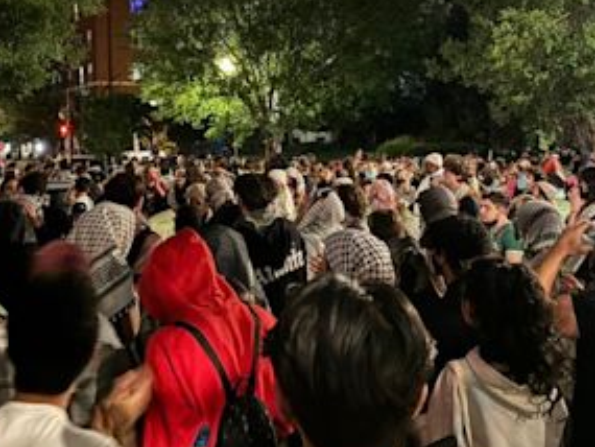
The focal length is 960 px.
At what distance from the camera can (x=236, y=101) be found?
3590cm

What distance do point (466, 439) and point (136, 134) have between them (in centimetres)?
4520

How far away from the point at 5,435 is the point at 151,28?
3387 cm

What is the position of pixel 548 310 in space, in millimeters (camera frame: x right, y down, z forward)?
(910, 313, 3496)

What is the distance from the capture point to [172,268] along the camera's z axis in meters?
3.58

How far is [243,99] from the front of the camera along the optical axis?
35.5 meters

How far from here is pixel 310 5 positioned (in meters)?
34.8

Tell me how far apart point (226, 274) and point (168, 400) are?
2957 mm

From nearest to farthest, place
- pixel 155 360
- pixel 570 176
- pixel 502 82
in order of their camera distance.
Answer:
pixel 155 360, pixel 570 176, pixel 502 82

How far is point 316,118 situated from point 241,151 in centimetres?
698

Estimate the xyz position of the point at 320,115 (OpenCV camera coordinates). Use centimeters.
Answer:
(92, -431, 3807)

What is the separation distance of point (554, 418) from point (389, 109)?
1458 inches

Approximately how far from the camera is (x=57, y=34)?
2208 cm

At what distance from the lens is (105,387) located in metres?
3.99

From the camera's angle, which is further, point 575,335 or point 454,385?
point 575,335

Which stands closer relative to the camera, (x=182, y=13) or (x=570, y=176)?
(x=570, y=176)

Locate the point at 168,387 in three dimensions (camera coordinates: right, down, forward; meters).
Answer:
(-0.45, 0.56, 3.34)

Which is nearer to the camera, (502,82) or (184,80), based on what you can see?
(502,82)

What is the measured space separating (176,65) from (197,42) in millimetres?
1150

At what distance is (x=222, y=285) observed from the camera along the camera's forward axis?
3725mm

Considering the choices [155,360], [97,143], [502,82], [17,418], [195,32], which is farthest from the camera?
[97,143]

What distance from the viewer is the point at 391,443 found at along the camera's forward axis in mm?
1745

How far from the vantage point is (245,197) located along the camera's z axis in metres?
8.27
